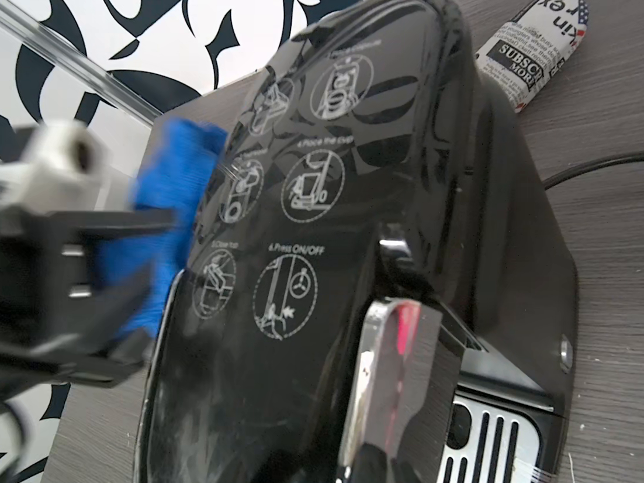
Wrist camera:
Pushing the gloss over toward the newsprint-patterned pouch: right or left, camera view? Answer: right
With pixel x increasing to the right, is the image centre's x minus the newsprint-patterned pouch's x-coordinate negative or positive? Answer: negative
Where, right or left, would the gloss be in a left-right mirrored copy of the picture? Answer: right
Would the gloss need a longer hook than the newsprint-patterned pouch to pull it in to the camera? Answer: no
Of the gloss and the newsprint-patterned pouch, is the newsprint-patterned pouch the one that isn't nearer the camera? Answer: yes
